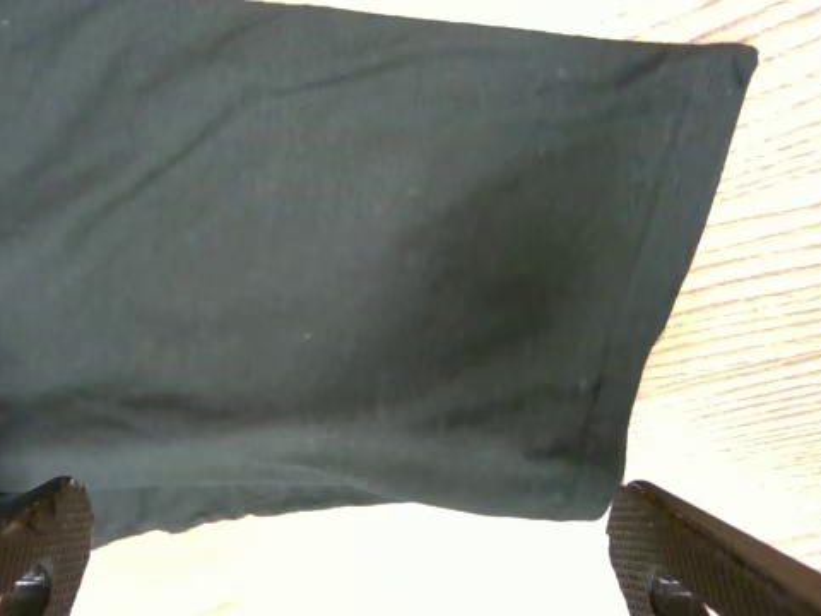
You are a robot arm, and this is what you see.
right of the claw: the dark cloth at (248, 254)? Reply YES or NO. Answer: NO.
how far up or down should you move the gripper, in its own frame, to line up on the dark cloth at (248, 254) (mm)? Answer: Move the gripper 28 mm down.
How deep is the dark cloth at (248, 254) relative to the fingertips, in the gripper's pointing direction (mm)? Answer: About 213 mm, forward only.
